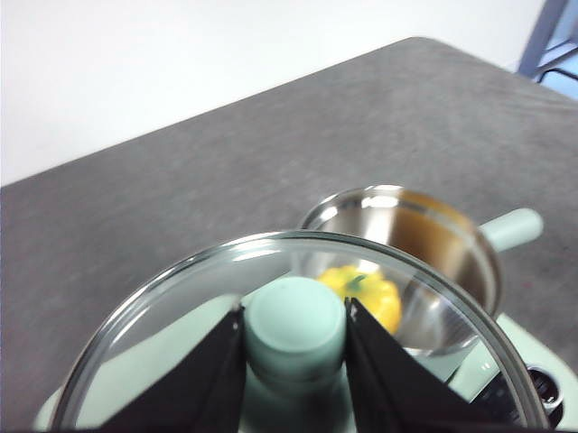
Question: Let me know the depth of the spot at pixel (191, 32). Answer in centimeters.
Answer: About 59.7 cm.

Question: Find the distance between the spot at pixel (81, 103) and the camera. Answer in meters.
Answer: About 0.553 m.

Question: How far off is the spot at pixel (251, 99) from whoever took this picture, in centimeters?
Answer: About 72.9 cm.

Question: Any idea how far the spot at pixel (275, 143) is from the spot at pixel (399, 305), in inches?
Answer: About 19.4 in.

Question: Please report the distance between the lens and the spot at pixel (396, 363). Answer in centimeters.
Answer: About 8.4 cm.

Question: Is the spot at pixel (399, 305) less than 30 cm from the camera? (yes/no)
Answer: Yes.

